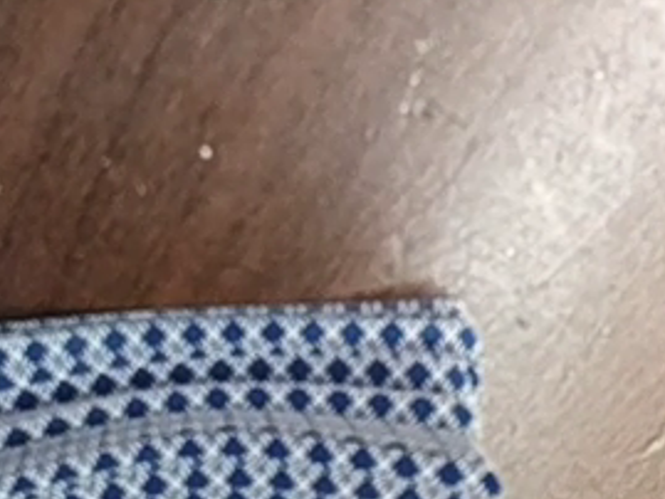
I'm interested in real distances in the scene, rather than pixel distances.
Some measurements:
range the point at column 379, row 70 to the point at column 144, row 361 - 39 millimetres.
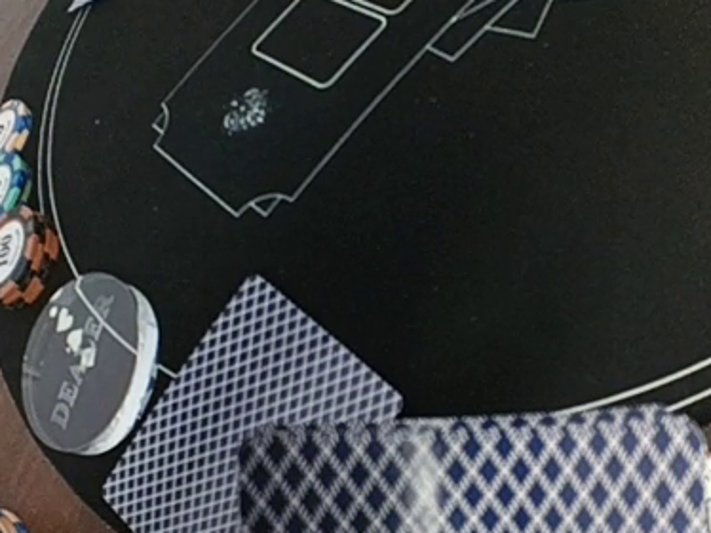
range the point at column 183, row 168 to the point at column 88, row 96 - 88 millimetres.
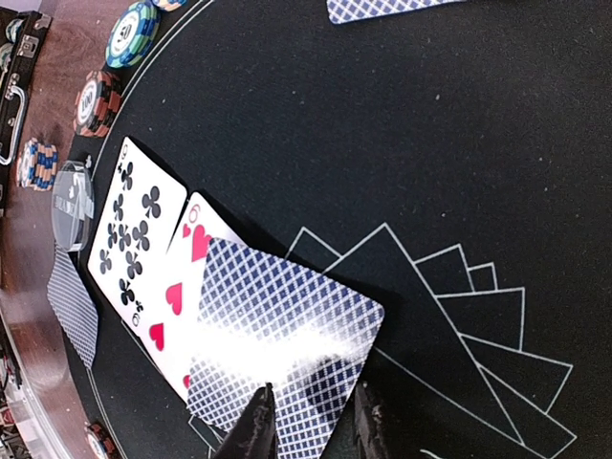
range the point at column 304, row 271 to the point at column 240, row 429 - 49 millimetres.
